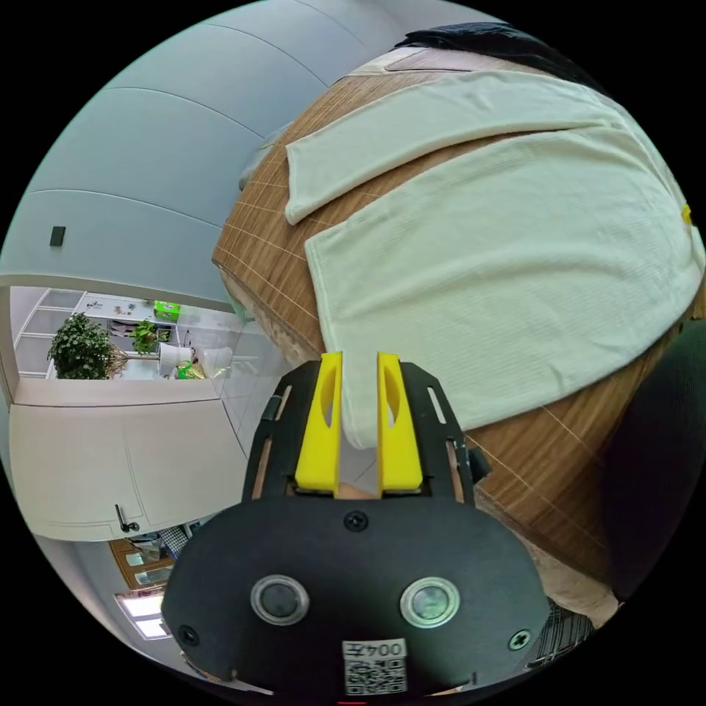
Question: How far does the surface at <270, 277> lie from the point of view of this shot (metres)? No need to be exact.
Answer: It's 0.33 metres away.

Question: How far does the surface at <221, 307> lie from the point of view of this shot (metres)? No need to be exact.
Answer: It's 1.13 metres away.

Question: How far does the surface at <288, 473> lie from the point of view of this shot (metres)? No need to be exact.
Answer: It's 0.06 metres away.

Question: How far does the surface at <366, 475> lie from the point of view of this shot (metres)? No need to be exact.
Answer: It's 0.88 metres away.

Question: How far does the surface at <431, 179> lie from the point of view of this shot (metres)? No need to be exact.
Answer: It's 0.18 metres away.

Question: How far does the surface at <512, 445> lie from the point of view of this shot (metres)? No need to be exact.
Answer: It's 0.16 metres away.

